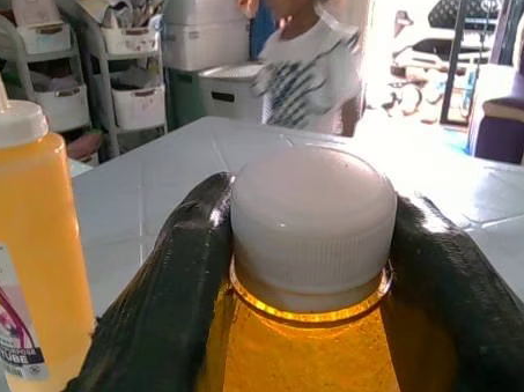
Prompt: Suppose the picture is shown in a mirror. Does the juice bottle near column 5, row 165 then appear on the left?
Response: No.

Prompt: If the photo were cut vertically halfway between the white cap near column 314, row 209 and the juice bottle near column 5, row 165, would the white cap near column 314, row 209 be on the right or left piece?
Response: Right.

